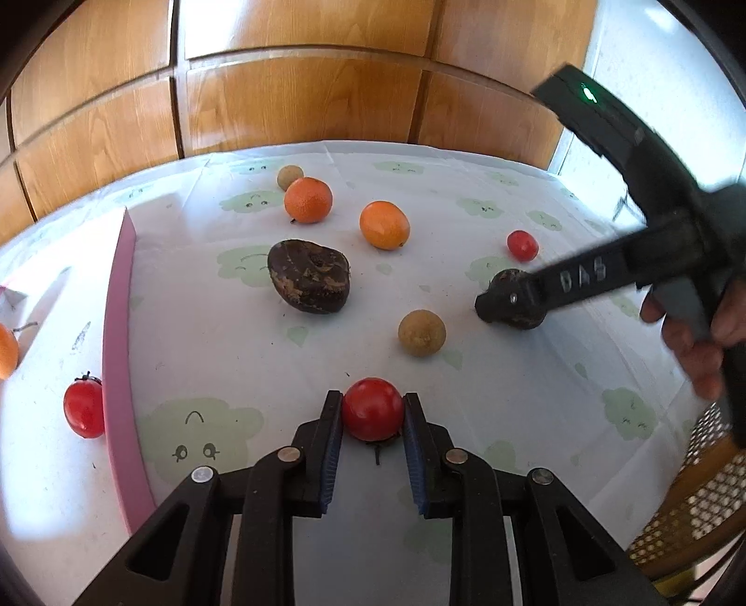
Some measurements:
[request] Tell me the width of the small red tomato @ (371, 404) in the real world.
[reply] 2.4 cm
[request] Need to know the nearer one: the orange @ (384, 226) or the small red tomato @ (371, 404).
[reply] the small red tomato
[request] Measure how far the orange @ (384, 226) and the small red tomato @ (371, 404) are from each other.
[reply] 13.1 cm
